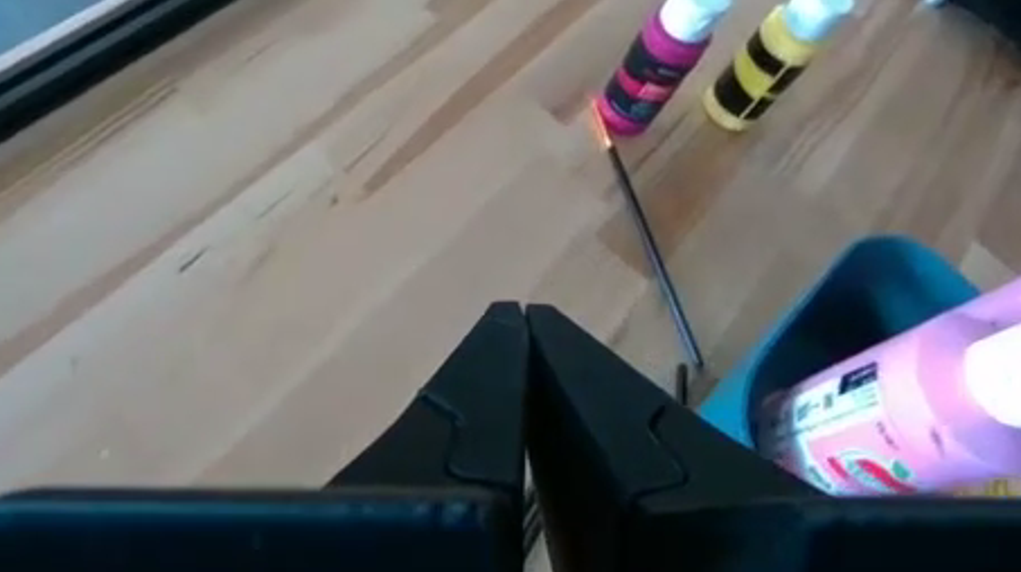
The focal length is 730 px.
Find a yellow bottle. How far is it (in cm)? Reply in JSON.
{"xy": [771, 59], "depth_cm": 38.8}
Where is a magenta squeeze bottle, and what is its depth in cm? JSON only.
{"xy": [666, 50], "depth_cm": 36.2}
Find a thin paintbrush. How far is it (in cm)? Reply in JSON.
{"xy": [607, 140], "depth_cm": 41.3}
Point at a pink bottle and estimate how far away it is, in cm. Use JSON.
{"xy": [936, 415], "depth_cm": 21.4}
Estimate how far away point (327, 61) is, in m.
0.405
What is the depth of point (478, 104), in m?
0.410
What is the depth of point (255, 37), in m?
0.402
